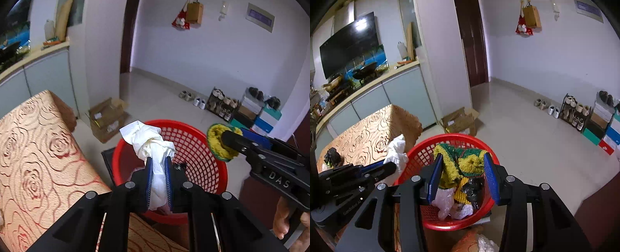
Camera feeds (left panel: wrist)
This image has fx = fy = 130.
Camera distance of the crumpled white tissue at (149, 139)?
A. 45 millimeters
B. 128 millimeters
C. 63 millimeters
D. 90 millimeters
B

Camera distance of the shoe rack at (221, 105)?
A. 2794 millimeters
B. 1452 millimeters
B

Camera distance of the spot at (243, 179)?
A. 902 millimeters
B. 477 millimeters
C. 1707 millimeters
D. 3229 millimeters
A

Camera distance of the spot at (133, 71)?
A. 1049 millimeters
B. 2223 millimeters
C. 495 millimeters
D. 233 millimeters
B

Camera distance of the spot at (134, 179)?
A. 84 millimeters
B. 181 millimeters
A

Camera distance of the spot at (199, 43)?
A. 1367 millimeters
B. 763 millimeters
A

